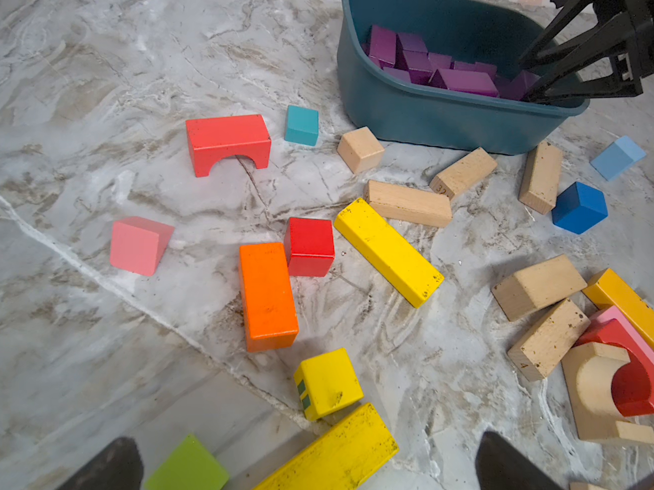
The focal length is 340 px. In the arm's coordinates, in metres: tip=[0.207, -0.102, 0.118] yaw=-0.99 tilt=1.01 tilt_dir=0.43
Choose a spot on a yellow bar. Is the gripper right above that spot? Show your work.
Yellow bar: pixel (318, 474)
Going straight down, the gripper lands at: (265, 457)
Gap right in the picture ≈ 0.025 m
Gap up in the picture ≈ -0.007 m
Picture right, in the arm's axes = (cos(yaw), sin(yaw)) = (cos(-0.99), sin(-0.99)) = (0.549, -0.836)
Picture up, in the arm's axes = (-sin(yaw), cos(yaw)) = (0.836, 0.549)
Move = gap right × picture right + gap up × picture up = 0.025 × (0.549, -0.836) + (-0.007) × (0.836, 0.549) = (0.008, -0.025) m
Goal = tip + move = (0.207, -0.102) + (0.008, -0.025) = (0.215, -0.127) m
Length of the move = √(0.008² + (-0.025)²) = 0.026 m
Lined up (within 0.02 m)? 0.026 ≥ 0.02, so no
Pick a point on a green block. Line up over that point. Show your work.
Green block: pixel (188, 479)
Going straight down, the gripper lands at: (265, 457)
Gap right in the picture ≈ -0.039 m
Gap up in the picture ≈ -0.009 m
Picture right, in the arm's axes = (cos(yaw), sin(yaw)) = (cos(-0.99), sin(-0.99)) = (0.549, -0.836)
Picture up, in the arm's axes = (-sin(yaw), cos(yaw)) = (0.836, 0.549)
Move = gap right × picture right + gap up × picture up = -0.039 × (0.549, -0.836) + (-0.009) × (0.836, 0.549) = (-0.029, 0.028) m
Goal = tip + move = (0.207, -0.102) + (-0.029, 0.028) = (0.178, -0.074) m
Length of the move = √((-0.029)² + 0.028²) = 0.040 m
Already lined up (within 0.02 m)? 0.040 ≥ 0.02, so no
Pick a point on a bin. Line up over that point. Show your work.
Bin: pixel (433, 112)
Going straight down, the gripper lands at: (265, 457)
Gap right in the picture ≈ 0.124 m
Gap up in the picture ≈ 0.246 m
Picture right, in the arm's axes = (cos(yaw), sin(yaw)) = (cos(-0.99), sin(-0.99)) = (0.549, -0.836)
Picture up, in the arm's axes = (-sin(yaw), cos(yaw)) = (0.836, 0.549)
Move = gap right × picture right + gap up × picture up = 0.124 × (0.549, -0.836) + 0.246 × (0.836, 0.549) = (0.274, 0.031) m
Goal = tip + move = (0.207, -0.102) + (0.274, 0.031) = (0.481, -0.071) m
Length of the move = √(0.274² + 0.031²) = 0.276 m
Already lined up (within 0.02 m)? 0.276 ≥ 0.02, so no
